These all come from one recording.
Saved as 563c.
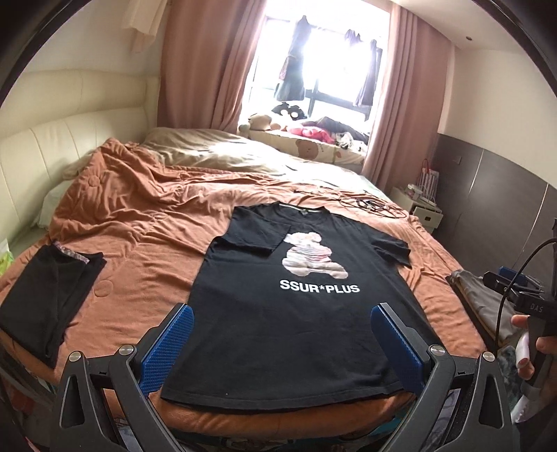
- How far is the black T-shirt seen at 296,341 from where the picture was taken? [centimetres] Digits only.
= 35.7
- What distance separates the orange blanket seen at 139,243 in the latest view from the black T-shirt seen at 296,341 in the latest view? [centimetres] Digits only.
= 48.0
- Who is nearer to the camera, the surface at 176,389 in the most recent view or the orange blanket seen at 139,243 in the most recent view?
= surface at 176,389 in the most recent view
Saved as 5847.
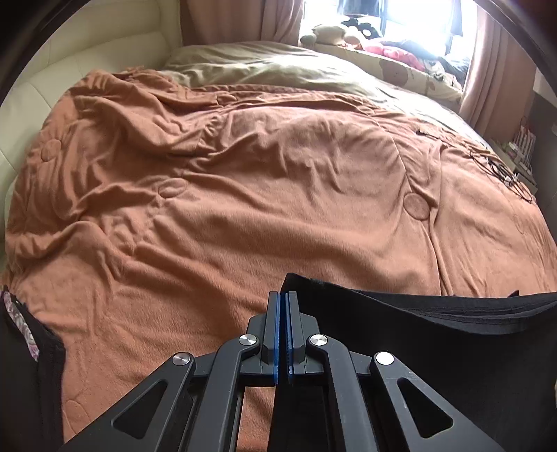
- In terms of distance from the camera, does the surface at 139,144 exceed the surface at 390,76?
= no
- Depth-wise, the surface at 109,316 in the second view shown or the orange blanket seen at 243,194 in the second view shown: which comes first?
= surface at 109,316 in the second view shown
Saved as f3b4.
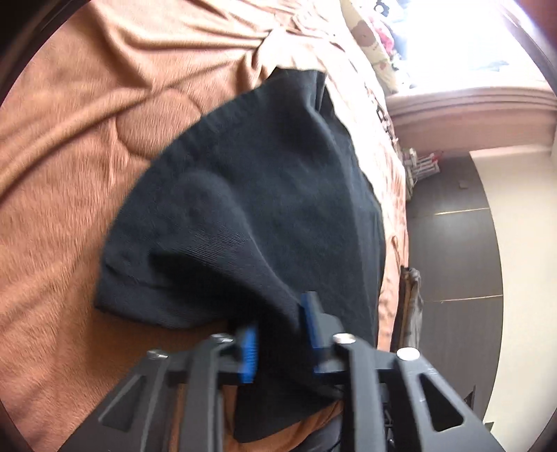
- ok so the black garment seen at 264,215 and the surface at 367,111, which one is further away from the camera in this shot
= surface at 367,111
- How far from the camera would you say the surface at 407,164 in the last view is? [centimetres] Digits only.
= 139.1
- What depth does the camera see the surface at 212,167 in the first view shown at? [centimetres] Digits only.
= 101.6
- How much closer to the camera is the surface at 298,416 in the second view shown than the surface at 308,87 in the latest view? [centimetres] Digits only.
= 4.7
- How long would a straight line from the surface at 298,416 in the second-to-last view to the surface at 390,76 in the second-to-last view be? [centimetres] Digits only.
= 153.8
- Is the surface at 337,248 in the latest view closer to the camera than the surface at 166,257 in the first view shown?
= yes
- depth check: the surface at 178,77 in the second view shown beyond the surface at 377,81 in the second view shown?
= no
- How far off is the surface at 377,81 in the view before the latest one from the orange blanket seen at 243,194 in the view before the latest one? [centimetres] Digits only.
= 107.4
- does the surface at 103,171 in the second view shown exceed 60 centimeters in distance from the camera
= no
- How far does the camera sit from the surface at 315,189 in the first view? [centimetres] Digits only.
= 104.8
